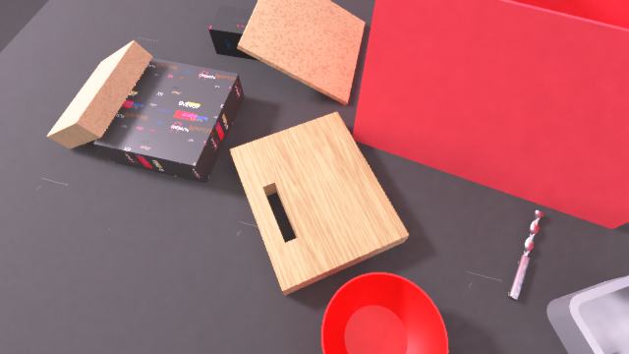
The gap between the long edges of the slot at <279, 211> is 12 mm.
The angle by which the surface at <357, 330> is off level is 0 deg.
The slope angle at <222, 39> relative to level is 90 deg.
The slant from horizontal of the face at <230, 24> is 0 deg.
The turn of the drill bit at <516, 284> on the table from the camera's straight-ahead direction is 31 deg.
